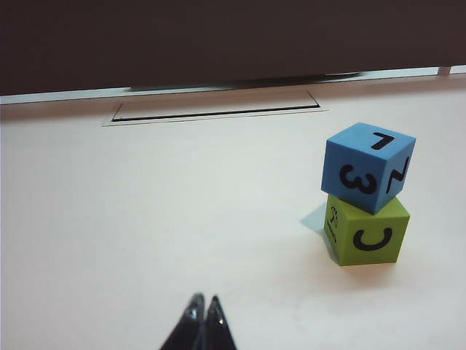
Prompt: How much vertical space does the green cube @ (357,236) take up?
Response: It's 52 millimetres tall.

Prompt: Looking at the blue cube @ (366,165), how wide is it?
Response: Around 69 millimetres across.

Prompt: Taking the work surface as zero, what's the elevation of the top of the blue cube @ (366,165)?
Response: Its top is 102 millimetres up.

